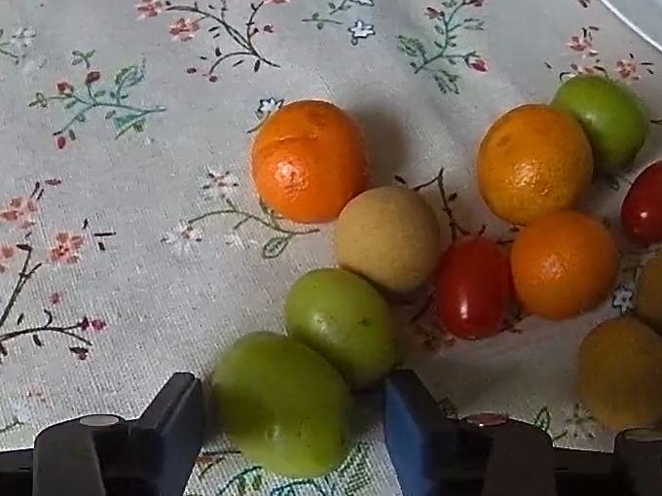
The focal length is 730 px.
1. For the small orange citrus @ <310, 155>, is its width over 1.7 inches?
No.
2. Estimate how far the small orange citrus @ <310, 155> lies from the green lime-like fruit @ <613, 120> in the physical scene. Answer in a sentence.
It comes to 4 inches.
